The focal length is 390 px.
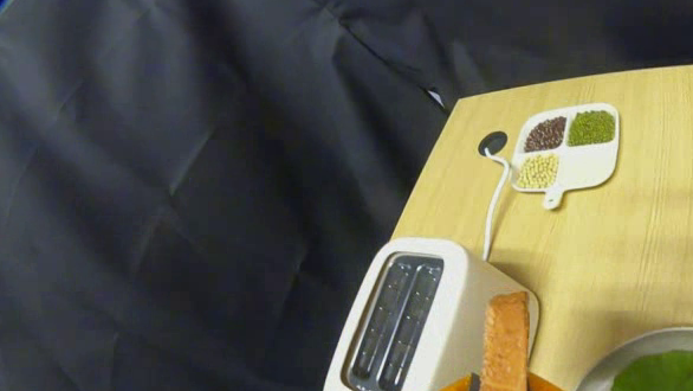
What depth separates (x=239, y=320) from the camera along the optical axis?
3.009 feet

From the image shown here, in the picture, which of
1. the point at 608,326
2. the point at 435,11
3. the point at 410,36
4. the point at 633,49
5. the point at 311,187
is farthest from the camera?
the point at 311,187

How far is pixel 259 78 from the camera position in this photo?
37.40 inches

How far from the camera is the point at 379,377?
0.29 meters

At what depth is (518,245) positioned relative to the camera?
1.454ft

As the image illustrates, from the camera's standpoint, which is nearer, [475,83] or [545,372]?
[545,372]

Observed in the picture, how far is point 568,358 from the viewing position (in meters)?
0.31

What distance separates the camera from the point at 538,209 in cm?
45.2

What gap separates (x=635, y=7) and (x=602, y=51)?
15.2 centimetres

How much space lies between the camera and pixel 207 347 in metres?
0.87

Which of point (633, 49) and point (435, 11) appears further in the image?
point (435, 11)

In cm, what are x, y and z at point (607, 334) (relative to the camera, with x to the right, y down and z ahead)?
(24.2, 15.9, 29.1)

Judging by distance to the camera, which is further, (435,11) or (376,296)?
(435,11)

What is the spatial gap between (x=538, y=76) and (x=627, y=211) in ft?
1.82

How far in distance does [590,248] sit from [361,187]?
0.77 m

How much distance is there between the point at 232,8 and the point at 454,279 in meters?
0.93

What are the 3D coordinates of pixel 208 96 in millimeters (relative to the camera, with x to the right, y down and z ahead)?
(-364, -272, 902)

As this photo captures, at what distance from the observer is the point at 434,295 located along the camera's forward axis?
294 mm

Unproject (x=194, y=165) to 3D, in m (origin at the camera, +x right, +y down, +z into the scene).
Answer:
(-0.384, -0.086, 0.905)

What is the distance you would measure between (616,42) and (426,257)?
585 mm

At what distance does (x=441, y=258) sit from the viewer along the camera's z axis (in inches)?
12.12

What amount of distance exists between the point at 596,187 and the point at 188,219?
0.86 m

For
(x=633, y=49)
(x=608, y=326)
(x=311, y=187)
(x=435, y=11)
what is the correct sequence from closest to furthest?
(x=608, y=326)
(x=633, y=49)
(x=435, y=11)
(x=311, y=187)
